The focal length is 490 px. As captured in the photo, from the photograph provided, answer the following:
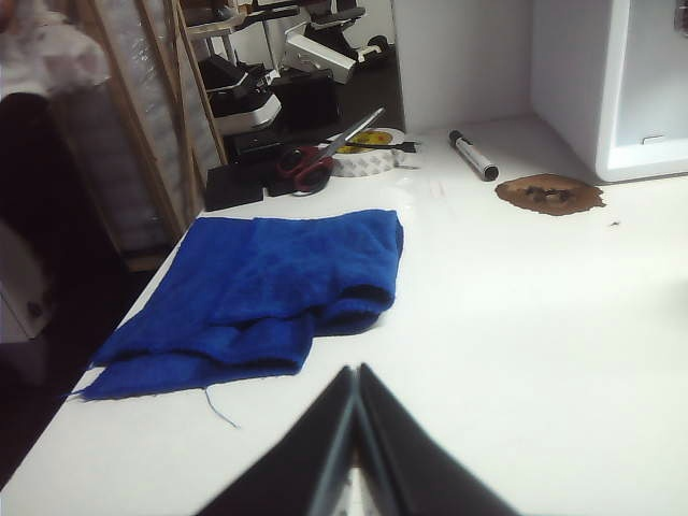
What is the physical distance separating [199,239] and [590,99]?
425 mm

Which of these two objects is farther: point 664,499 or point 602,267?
point 602,267

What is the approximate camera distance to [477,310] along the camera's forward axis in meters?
0.374

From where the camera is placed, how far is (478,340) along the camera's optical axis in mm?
347

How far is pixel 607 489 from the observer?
245 mm

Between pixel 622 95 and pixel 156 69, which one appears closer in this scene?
pixel 622 95

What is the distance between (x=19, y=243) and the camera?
174.2cm

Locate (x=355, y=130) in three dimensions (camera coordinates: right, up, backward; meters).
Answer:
(0.002, 0.178, -0.672)

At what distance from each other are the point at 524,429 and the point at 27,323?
6.316 ft

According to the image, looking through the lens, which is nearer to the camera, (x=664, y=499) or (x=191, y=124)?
(x=664, y=499)

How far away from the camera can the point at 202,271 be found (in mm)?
461

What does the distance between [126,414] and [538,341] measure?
295 mm

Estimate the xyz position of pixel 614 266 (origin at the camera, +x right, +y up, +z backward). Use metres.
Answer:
(0.208, -0.005, -0.390)

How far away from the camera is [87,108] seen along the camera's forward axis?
83.05 inches

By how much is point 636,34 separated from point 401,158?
11.65 inches

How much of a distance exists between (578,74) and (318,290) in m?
0.378

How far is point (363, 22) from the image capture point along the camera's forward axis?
697.8 centimetres

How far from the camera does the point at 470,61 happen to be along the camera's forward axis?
0.706m

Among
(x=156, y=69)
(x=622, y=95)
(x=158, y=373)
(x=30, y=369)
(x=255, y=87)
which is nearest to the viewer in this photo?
(x=158, y=373)

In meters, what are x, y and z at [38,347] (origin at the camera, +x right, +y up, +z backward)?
(-1.143, -0.319, -1.774)

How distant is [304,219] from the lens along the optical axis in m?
0.512

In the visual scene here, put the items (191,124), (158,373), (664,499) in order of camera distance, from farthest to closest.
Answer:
(191,124) → (158,373) → (664,499)

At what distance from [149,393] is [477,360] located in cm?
24.0
